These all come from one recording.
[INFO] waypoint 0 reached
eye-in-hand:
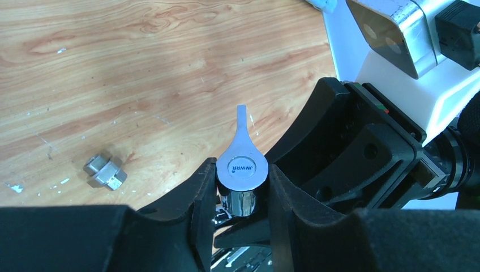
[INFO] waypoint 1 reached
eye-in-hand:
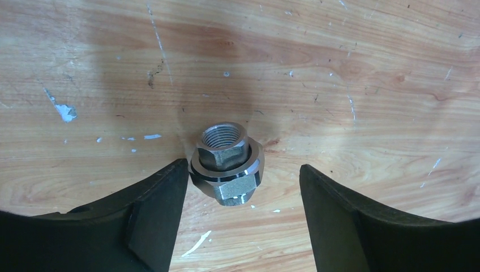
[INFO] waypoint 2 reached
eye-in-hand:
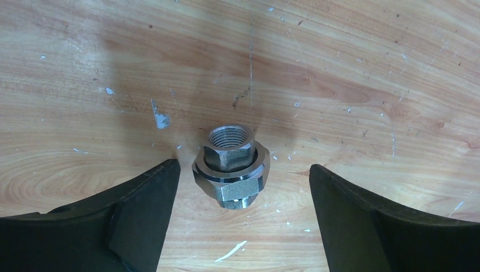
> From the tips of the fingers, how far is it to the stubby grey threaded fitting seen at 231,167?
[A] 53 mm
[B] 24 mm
[B] 24 mm
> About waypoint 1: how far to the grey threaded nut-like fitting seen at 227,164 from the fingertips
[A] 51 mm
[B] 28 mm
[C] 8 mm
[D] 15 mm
[B] 28 mm
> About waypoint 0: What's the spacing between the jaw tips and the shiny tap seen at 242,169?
19 mm
